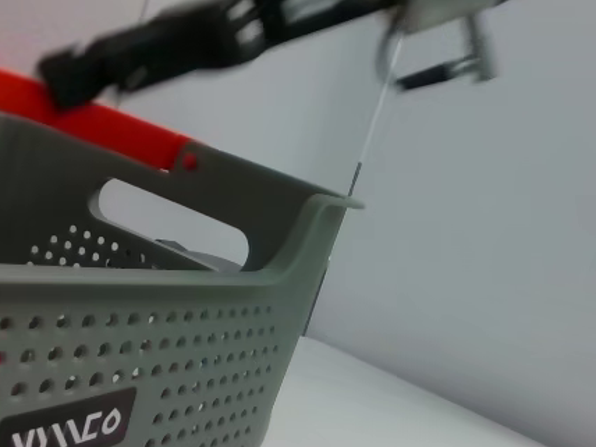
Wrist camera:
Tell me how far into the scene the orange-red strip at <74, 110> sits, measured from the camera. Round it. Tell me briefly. I'd say 52 centimeters.
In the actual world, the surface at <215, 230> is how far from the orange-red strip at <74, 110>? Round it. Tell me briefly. Straight line: 28 centimeters.
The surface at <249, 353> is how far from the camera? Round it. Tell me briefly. Roughly 36 centimeters.
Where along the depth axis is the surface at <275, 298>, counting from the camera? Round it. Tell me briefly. Approximately 36 centimeters.
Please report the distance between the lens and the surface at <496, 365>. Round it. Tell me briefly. Around 88 centimeters.
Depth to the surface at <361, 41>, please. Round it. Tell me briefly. I'd estimate 87 centimeters.
